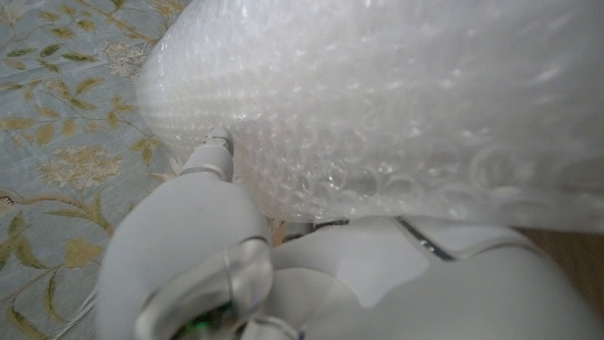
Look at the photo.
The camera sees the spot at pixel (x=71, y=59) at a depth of 399 millimeters.
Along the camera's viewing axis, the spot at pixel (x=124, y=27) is 485 millimeters out.
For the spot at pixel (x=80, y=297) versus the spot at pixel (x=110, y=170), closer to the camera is the spot at pixel (x=80, y=297).
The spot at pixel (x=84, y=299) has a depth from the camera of 314 millimeters.
